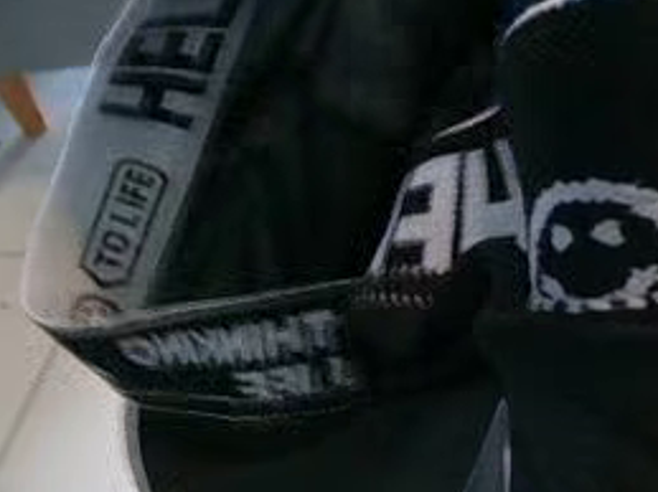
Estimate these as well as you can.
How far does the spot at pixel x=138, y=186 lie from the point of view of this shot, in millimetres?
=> The camera is 158 millimetres from the spot at pixel x=138, y=186.
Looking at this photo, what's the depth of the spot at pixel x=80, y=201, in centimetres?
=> Somewhere near 15.8 centimetres.
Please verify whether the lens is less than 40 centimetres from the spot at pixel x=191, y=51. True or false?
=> true
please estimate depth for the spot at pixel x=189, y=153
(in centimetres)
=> 16.0 centimetres.
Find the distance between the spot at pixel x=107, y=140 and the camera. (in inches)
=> It's 6.1 inches away.
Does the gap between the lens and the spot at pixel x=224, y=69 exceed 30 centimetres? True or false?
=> false
